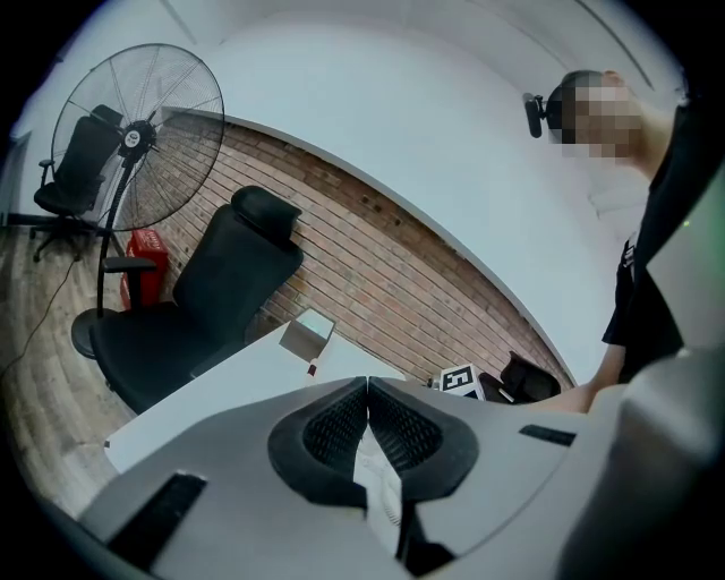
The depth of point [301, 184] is 30.0 inches.
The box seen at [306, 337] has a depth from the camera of 18.9 inches.
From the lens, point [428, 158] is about 25.1 inches away.
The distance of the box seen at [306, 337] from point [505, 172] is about 47.5 inches.
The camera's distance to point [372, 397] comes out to 3.8 inches.
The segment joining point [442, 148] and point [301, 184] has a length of 28.1 inches.
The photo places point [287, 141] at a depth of 26.2 inches.
